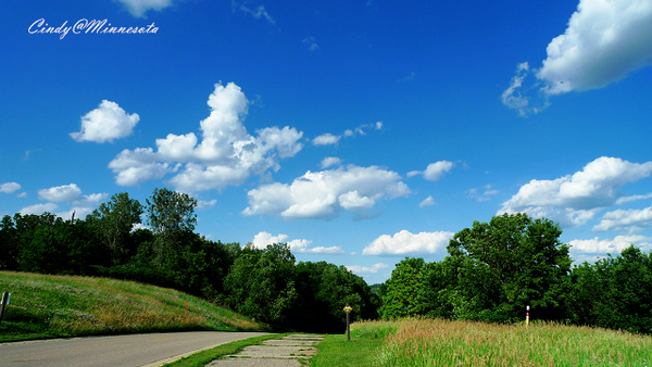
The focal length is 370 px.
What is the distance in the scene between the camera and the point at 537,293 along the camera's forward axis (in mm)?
38312

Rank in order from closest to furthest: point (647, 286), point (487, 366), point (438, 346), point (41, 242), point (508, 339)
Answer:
point (487, 366) < point (438, 346) < point (508, 339) < point (647, 286) < point (41, 242)

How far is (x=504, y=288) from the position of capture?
39250 mm

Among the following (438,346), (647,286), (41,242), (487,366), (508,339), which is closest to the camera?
(487,366)

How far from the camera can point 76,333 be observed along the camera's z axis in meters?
18.2

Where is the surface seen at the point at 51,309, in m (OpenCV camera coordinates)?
(-14.55, 6.71, 19.80)

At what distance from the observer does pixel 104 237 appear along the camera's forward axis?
70.5 m

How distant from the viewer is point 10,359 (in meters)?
10.6

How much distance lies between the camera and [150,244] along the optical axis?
226 ft

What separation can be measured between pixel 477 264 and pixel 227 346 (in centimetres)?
3585

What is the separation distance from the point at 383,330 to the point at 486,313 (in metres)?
26.1

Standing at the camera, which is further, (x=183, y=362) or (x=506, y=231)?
(x=506, y=231)

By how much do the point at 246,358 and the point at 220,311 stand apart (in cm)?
3524

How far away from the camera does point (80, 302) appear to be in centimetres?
2342

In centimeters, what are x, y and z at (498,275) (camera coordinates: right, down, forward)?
(1896, 1011, 4109)

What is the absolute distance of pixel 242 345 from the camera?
50.5ft

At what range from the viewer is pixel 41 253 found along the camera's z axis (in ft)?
192

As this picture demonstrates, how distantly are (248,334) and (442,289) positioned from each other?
3581 centimetres

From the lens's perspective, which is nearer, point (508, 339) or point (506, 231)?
point (508, 339)

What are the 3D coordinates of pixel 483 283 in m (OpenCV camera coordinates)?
(17.24, 11.03, 40.97)

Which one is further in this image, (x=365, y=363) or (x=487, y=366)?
(x=365, y=363)

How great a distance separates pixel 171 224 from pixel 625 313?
67267 millimetres

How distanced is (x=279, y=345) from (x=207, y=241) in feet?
220
